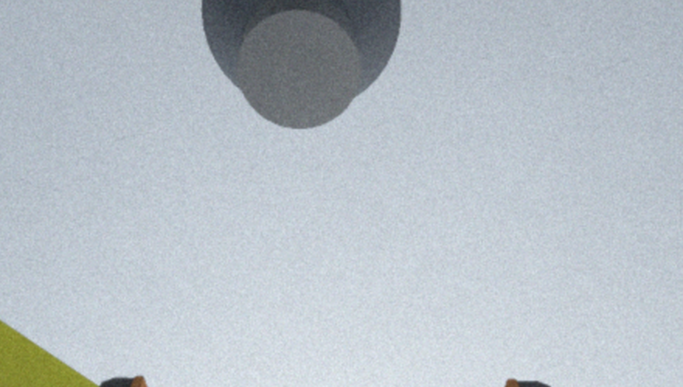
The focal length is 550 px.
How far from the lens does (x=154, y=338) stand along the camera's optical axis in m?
0.37

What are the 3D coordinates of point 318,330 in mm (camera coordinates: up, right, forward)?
(-94, -16, 368)

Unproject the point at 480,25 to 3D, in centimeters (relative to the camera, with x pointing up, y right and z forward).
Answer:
(7.3, 6.1, 25.2)

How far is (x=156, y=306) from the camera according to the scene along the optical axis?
1.145 ft

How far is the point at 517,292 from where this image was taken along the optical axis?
0.35 meters

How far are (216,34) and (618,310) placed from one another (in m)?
0.33

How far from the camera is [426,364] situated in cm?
39.4

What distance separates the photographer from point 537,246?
1.083ft

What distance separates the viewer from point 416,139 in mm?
284

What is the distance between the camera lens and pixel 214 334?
14.45 inches

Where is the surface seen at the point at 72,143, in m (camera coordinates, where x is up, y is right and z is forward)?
(0.025, -0.138, 0.277)

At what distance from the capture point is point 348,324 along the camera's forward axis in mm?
365

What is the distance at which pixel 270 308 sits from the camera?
1.160 feet
